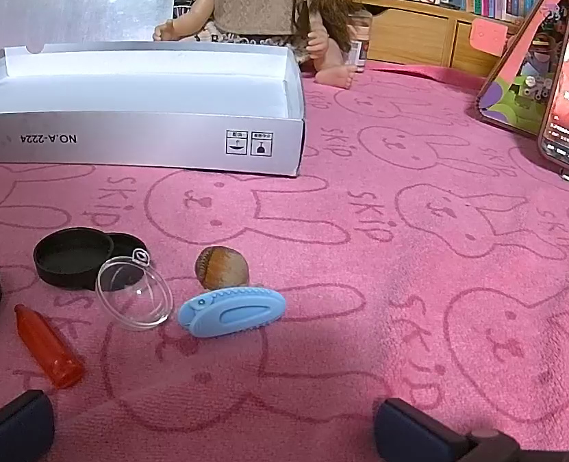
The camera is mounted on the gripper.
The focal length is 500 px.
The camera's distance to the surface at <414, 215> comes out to 11 in.
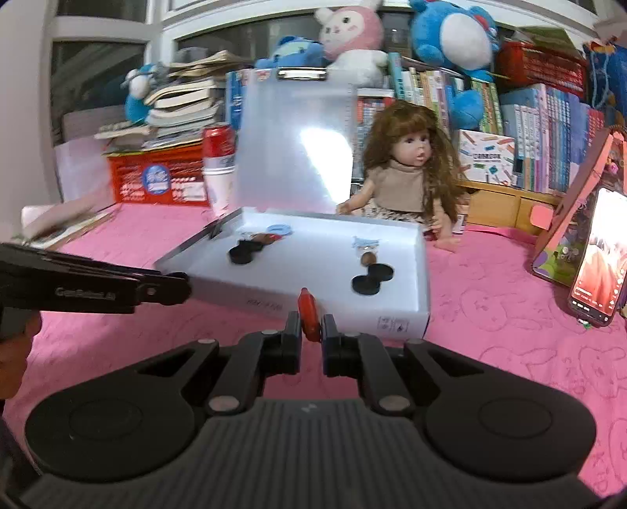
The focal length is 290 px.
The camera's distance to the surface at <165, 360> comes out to 3 in.
